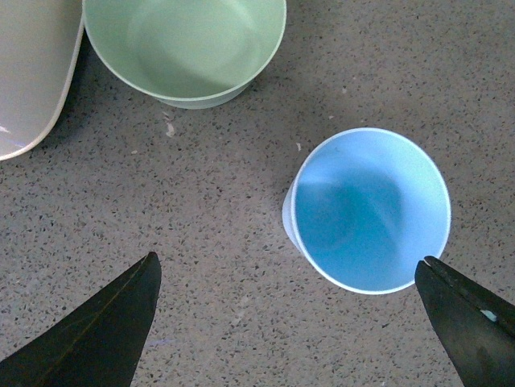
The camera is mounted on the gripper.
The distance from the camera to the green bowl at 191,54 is 22.7 cm.
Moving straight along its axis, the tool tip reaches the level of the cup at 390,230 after 7.1 cm.
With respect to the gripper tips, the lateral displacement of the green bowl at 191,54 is 5.5 cm left.
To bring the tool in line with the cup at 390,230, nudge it right.
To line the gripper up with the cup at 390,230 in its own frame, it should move 6.7 cm right and 3.7 cm down.
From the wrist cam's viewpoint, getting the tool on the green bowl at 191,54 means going up.
